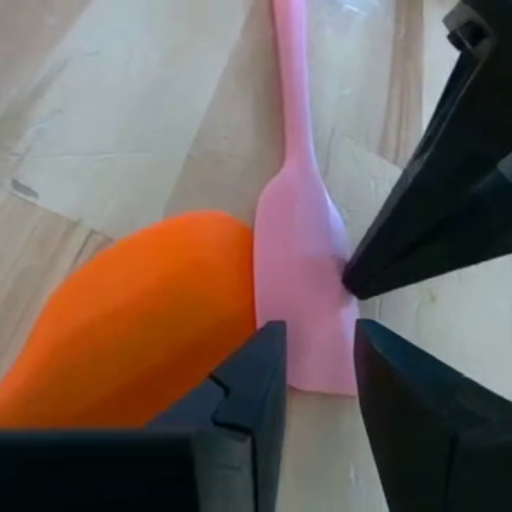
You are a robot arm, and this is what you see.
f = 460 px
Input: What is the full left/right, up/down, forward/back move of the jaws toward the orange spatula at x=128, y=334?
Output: Left 4.2 cm, up 0.7 cm and back 1.0 cm.
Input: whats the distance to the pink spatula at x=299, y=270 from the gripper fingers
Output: Approx. 2.3 cm.
